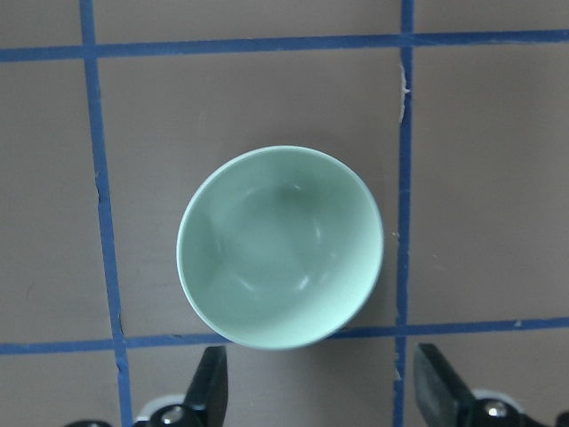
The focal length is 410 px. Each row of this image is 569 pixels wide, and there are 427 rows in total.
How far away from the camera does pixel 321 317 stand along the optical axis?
294 millimetres

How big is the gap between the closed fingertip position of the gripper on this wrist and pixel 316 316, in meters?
0.137

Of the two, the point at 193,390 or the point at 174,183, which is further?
the point at 174,183

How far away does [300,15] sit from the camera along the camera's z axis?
1.022 feet

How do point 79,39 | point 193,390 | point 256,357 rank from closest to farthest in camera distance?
point 193,390
point 79,39
point 256,357

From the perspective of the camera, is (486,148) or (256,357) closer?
(486,148)

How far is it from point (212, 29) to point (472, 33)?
0.654 feet

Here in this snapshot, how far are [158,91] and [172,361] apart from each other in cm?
22.4

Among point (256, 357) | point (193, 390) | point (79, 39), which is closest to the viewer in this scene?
point (193, 390)

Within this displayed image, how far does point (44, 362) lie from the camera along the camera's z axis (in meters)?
0.352

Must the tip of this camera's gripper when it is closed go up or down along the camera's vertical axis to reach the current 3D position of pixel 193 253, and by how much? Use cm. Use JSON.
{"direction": "up", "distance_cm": 3.2}

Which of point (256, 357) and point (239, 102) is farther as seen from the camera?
point (256, 357)

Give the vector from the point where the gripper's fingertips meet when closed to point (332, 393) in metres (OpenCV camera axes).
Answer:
(0.027, 0.099, 0.202)

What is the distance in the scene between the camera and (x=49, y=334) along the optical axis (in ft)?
1.141

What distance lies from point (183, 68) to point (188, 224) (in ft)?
0.417

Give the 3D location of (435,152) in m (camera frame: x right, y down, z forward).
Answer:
(0.119, -0.050, 0.330)

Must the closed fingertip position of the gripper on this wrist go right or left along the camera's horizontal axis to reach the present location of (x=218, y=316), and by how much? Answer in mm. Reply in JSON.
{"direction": "left", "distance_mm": 59}

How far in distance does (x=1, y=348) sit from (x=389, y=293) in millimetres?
333

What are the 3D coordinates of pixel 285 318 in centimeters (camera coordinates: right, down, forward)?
(-0.1, 7.5, 29.9)

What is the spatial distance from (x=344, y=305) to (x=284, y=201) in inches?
3.53

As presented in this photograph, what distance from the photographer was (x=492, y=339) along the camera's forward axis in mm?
357

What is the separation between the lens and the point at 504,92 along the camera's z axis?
32.3cm

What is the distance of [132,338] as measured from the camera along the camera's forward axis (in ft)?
1.149

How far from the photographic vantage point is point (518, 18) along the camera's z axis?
0.315 meters

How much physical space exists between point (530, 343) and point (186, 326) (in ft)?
0.978

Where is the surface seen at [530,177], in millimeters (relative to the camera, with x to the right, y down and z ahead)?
(198, -31, 335)

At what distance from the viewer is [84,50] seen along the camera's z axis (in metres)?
0.312
